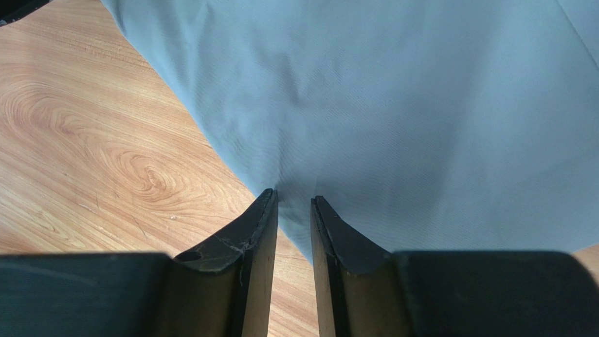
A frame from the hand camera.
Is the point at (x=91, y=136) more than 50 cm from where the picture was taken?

no

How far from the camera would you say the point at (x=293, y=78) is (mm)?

139 mm

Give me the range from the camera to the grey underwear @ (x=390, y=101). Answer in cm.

12.8 cm

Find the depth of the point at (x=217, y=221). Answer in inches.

7.1 in

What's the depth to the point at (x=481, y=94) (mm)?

116 mm

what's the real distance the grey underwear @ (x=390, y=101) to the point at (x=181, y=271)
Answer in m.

0.110 m

